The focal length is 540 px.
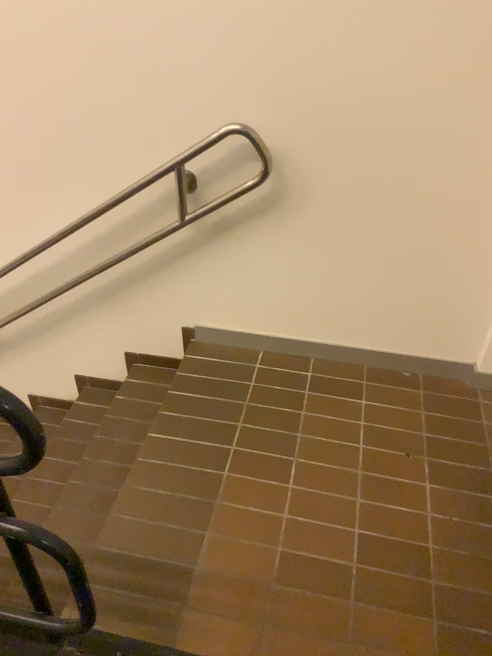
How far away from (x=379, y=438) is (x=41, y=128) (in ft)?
5.11

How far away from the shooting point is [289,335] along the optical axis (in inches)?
84.2

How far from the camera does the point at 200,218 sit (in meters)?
1.89

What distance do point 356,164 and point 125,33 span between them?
0.79m

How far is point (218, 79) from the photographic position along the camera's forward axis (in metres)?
1.62

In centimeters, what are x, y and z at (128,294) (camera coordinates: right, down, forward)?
(-47, -11, 220)

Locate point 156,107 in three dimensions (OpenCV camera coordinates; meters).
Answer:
(-0.28, -0.67, 1.71)

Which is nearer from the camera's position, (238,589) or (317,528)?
(238,589)

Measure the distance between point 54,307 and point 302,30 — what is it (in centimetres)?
148

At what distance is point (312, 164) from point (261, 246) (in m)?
0.35

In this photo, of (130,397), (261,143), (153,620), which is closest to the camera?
(153,620)

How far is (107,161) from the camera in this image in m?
1.86

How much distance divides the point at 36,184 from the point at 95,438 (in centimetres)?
99

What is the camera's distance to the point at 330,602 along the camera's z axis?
1.39 m

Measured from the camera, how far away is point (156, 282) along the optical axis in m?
2.13

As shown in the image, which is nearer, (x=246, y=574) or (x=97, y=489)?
(x=246, y=574)

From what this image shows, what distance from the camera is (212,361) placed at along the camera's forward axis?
215 cm

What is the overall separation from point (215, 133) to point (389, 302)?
0.84 meters

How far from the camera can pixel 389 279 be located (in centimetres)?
189

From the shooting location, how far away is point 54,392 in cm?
265

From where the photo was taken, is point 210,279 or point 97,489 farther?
point 210,279

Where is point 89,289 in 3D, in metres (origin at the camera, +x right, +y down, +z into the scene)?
(-0.64, -0.13, 2.22)

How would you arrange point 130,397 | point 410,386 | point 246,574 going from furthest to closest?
point 130,397 → point 410,386 → point 246,574
